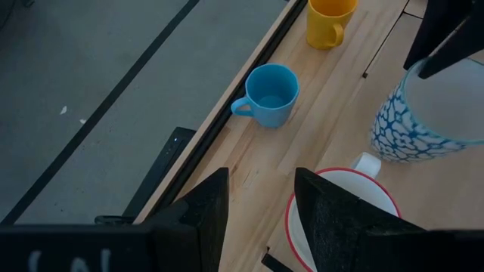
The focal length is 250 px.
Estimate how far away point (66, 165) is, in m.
1.458
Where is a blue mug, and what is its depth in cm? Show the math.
Location: (271, 82)
Endpoints: (256, 119), (281, 65)
Size in the image = sqrt((281 - 256)^2 + (119 - 65)^2) = 60 px
Actual size ≈ 10.2 cm
Distance = focal length * actual size / size in the image = 250 * 10.2 / 60 = 42.5 cm
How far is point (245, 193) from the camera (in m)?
0.441
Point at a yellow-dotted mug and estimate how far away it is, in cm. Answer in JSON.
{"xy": [331, 22], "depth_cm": 43.6}
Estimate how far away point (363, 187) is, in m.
0.186
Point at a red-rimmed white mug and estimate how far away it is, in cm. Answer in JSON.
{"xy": [353, 178], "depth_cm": 18.8}
